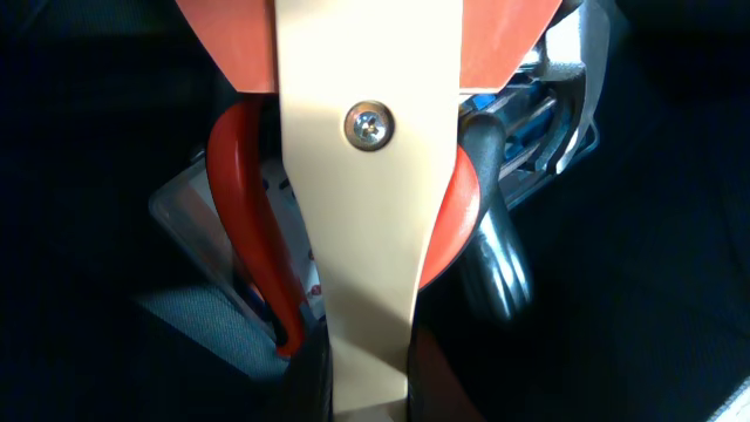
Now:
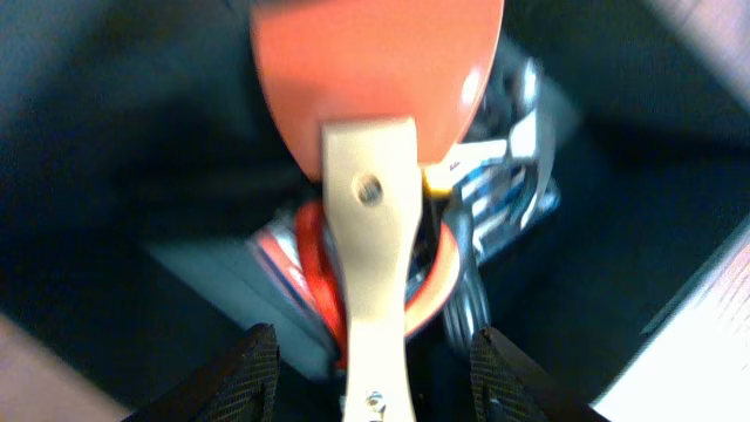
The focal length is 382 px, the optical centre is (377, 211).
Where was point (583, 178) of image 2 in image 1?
[623, 113]
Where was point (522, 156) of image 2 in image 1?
[560, 73]
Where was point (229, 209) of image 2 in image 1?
[122, 147]
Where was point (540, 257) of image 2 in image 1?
[561, 218]
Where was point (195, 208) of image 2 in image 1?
[67, 144]
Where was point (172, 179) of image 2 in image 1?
[23, 99]
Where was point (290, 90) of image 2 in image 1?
out of view
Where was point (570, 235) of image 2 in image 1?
[602, 189]
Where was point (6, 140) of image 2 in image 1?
out of view
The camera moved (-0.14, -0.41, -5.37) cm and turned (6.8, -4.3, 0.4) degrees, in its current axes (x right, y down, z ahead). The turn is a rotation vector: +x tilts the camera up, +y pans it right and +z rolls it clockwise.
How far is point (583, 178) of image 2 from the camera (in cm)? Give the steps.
Same point in image 1: (623, 113)
Lens distortion: small
Without the rotation = (623, 113) rotated by (-6.8, 4.3, -0.4) degrees = (658, 154)
Disparity in x = 658 - 583 = 75 px
Pixels from centre = 658 - 377 = 281 px
Depth = (focal length × move right - pixels from centre × move ahead) / disparity = (382 × (-0.14) - 281 × (-5.37)) / 75 = (-53.48 - (-1508.97)) / 75 = 1455.49 / 75 = 19.4 cm
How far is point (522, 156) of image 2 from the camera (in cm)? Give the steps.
Same point in image 1: (560, 73)
Lens distortion: small
Without the rotation = (560, 73) rotated by (-6.8, 4.3, -0.4) degrees = (588, 117)
Disparity in x = 588 - 522 = 66 px
Pixels from centre = 588 - 377 = 211 px
Depth = (focal length × move right - pixels from centre × move ahead) / disparity = (382 × (-0.14) - 211 × (-5.37)) / 66 = (-53.48 - (-1133.07)) / 66 = 1079.59 / 66 = 16.4 cm
